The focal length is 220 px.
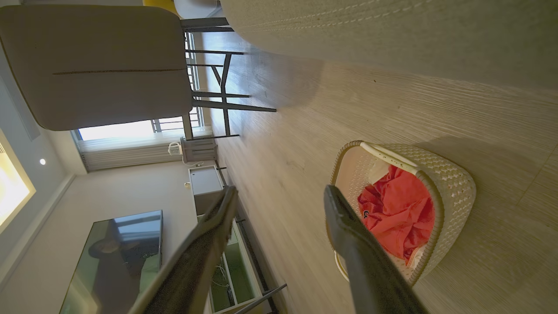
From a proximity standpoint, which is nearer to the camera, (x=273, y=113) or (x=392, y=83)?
(x=392, y=83)

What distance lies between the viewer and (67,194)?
108.94 inches

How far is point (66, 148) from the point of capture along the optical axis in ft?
9.80

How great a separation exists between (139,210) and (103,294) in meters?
1.04

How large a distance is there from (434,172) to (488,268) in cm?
21.3

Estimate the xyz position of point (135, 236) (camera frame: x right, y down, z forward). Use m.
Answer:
(-1.478, 0.848, 2.180)

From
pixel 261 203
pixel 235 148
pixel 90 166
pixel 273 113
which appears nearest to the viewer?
pixel 273 113

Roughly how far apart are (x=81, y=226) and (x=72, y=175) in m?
1.29

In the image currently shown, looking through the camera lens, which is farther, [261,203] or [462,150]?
[261,203]

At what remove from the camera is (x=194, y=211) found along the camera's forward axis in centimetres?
254.2

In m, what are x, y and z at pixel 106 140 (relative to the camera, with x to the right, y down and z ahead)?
(-2.630, -0.221, 3.225)

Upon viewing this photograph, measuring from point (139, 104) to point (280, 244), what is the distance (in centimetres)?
111.3

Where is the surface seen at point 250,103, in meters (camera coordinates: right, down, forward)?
(-0.197, -0.371, 1.541)

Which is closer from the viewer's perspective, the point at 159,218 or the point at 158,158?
the point at 159,218

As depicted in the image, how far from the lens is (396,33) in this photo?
0.13 metres

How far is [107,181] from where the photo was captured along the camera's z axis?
3.03 m

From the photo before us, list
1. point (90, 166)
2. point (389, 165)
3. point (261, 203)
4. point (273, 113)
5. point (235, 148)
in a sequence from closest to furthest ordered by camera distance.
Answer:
point (389, 165) < point (273, 113) < point (261, 203) < point (235, 148) < point (90, 166)

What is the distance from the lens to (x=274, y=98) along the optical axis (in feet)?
3.71

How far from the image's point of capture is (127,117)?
833 millimetres

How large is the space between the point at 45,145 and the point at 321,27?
4112 millimetres

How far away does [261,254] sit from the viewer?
1.91 meters

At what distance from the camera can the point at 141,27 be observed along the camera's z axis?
0.75m

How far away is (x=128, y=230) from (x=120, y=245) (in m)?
0.19
